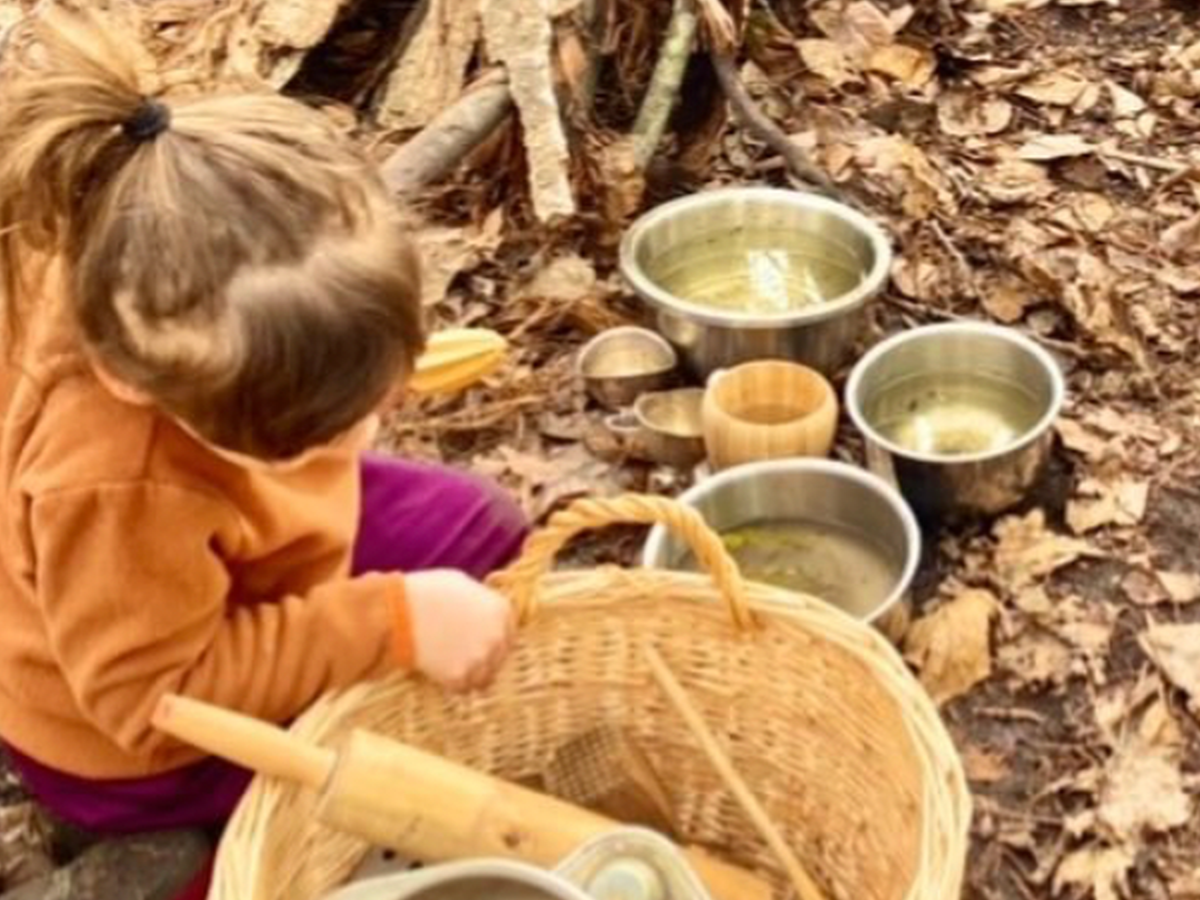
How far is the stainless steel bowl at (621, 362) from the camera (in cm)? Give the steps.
Endpoints: (583, 388), (670, 344)
Actual size ≈ 12.7 cm
Size in pixels = √((670 - 583)² + (388 - 344)²) = 97 px
Focal length ≈ 2260 px
Depth = focal length · actual size / size in pixels = 2260 · 12.7 / 97 = 295.9 cm
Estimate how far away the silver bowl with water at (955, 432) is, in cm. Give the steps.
Endpoints: (844, 402), (1065, 402)
Actual size ≈ 29.1 cm
Size in pixels = 1065 - 844 = 221 px
Depth = focal length · actual size / size in pixels = 2260 · 29.1 / 221 = 297.6 cm
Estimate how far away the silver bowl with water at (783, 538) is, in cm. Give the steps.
Endpoints: (648, 538), (907, 614)
Actual size ≈ 32.9 cm
Size in pixels = √((907 - 648)² + (614 - 538)²) = 270 px
Depth = focal length · actual size / size in pixels = 2260 · 32.9 / 270 = 275.4 cm
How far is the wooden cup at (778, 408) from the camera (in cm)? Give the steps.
Endpoints: (699, 415), (840, 415)
Actual size ≈ 17.5 cm
Size in pixels = 840 - 699 = 141 px
Depth = focal length · actual size / size in pixels = 2260 · 17.5 / 141 = 280.5 cm
